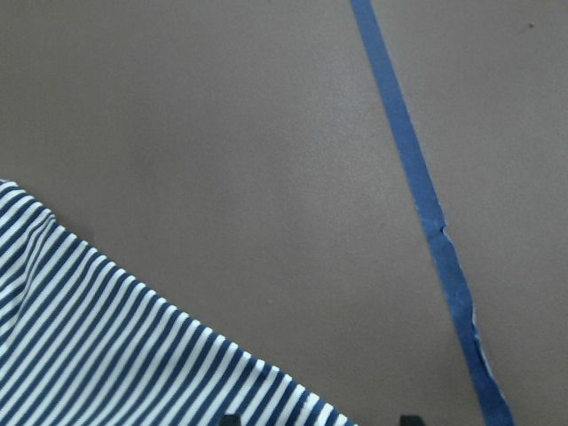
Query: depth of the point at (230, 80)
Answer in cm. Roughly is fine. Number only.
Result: 22
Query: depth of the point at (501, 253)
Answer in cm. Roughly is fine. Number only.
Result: 17
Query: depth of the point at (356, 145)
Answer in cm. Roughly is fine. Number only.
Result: 20
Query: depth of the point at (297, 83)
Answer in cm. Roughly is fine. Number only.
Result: 21
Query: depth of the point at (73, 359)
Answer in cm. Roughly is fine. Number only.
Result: 18
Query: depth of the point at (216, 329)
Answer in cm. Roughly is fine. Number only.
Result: 18
